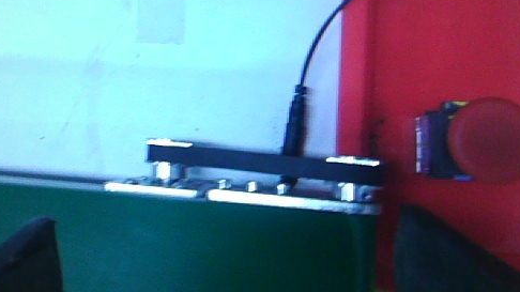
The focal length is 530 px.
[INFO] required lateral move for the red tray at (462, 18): Right.
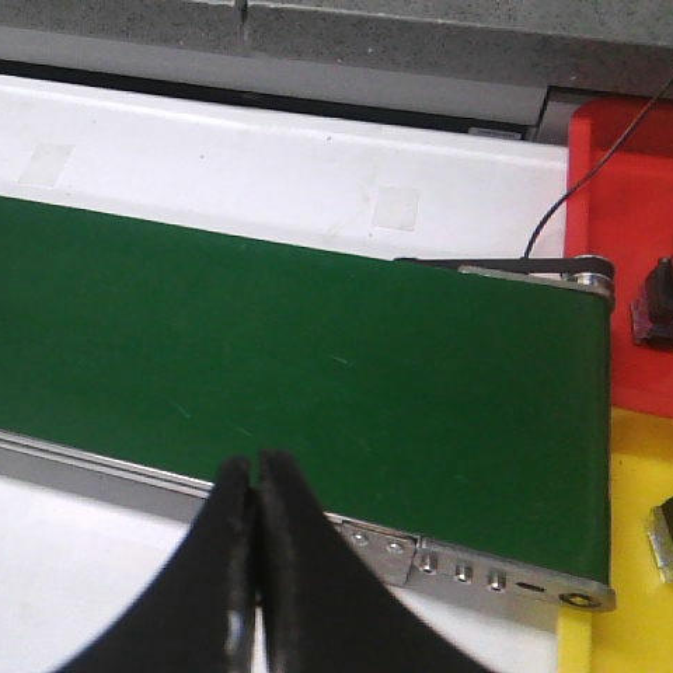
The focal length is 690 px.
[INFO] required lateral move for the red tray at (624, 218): Right.
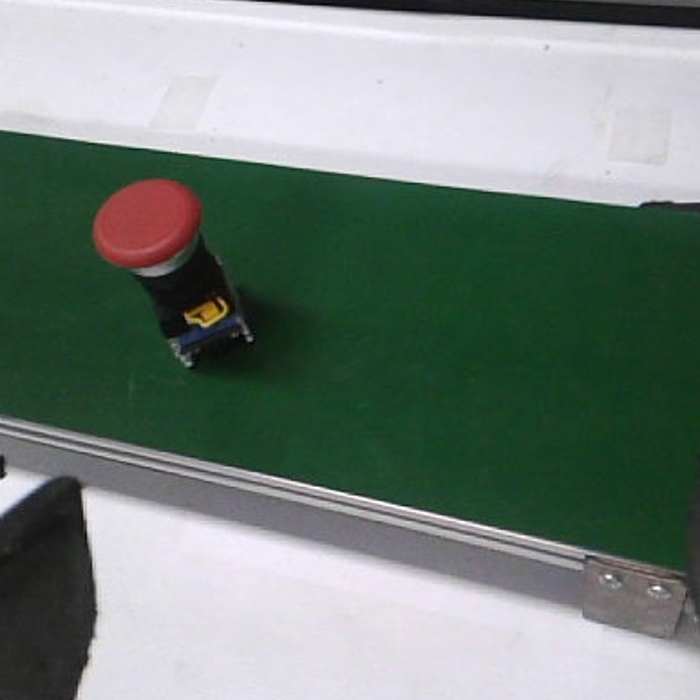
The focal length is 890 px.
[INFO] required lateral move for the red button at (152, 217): Left.
